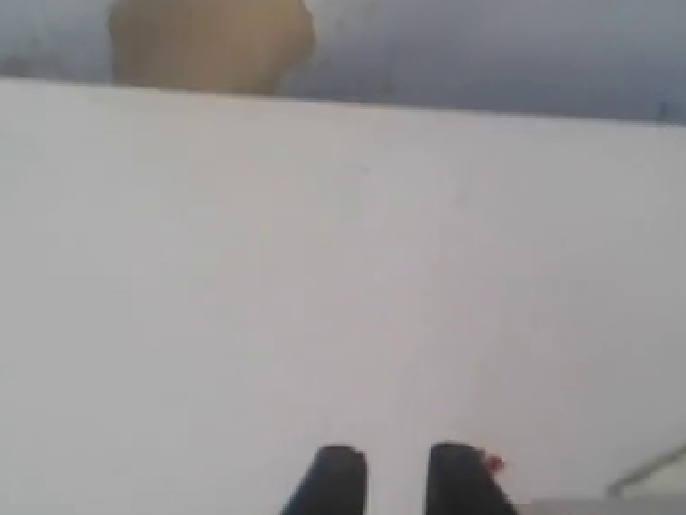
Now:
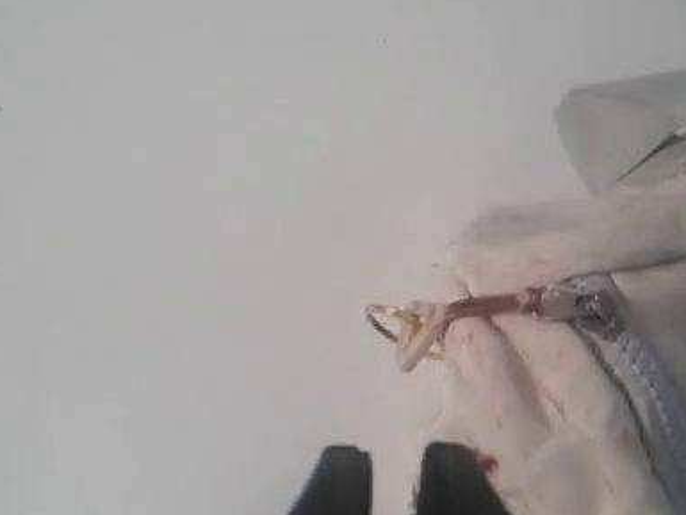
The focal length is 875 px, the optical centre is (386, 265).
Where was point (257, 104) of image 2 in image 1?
[119, 443]
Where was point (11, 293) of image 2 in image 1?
out of view
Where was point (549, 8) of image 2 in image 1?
[436, 349]
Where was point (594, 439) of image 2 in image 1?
out of view
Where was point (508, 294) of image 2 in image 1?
out of view
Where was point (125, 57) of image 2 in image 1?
out of view
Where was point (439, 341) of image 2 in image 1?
out of view
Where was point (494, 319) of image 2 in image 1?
out of view
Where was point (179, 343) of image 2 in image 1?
out of view
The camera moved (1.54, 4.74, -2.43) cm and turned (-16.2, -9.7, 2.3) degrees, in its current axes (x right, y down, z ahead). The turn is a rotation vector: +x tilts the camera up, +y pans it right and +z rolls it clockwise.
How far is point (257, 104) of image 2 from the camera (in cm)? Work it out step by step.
Match in image 1: (119, 443)
Lens distortion: small
With the camera's turn undone = (119, 443) rotated by (16.2, 9.7, -2.3) degrees = (280, 198)
Shift in y = 198 - 104 = 94 px
Pixels from centre = 198 - 265 = -67 px
Depth = (focal length * move down - pixels from centre * move ahead) / shift = (875 * 4.74 - (-67) * (-2.43)) / 94 = (4147.5 - 162.81) / 94 = 3984.69 / 94 = 42.4 cm
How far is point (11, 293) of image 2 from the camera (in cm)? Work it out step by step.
Match in image 1: out of view, so can't triangulate
Depth: about 40.2 cm
